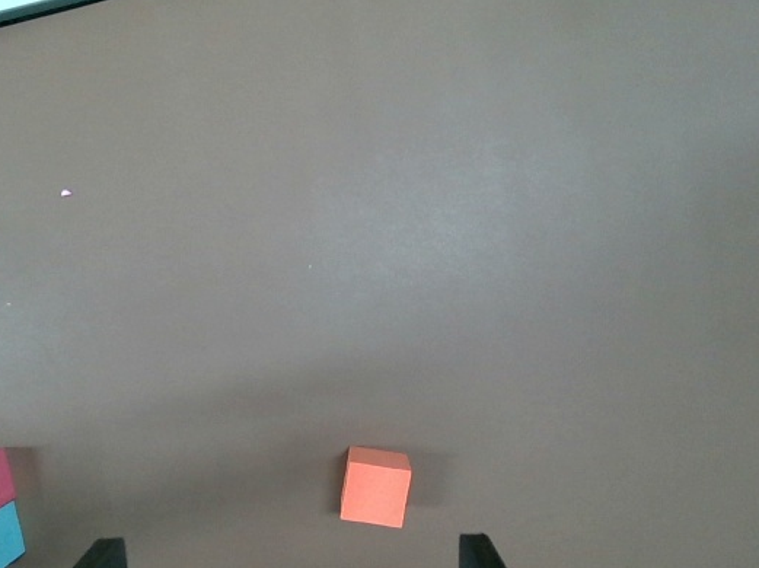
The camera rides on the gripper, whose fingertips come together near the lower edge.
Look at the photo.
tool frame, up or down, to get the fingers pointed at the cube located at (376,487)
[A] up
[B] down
[B] down

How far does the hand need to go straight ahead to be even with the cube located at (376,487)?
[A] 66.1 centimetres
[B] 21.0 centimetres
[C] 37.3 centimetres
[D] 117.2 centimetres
[C] 37.3 centimetres

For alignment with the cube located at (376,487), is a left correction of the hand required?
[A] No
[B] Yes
[A] No

